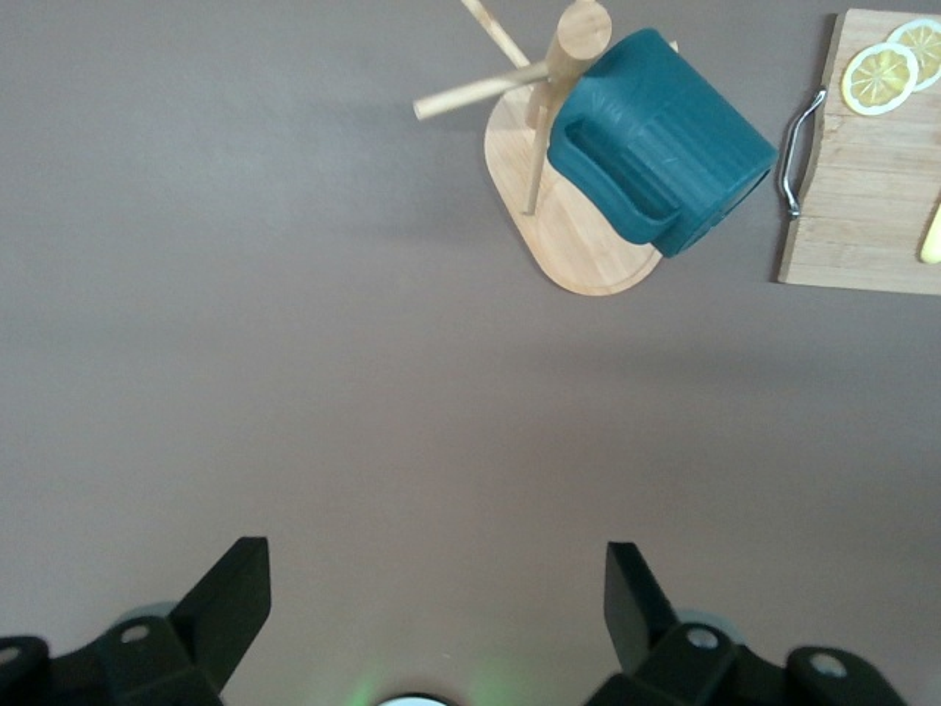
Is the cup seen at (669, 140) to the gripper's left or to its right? Going by the photo, right.
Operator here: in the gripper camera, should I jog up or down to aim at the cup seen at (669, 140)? It has to go up to point at the cup seen at (669, 140).
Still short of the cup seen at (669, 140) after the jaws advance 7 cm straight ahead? yes
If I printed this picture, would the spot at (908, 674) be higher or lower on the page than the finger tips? The spot at (908, 674) is lower in the picture.
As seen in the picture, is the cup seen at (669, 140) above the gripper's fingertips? Yes.
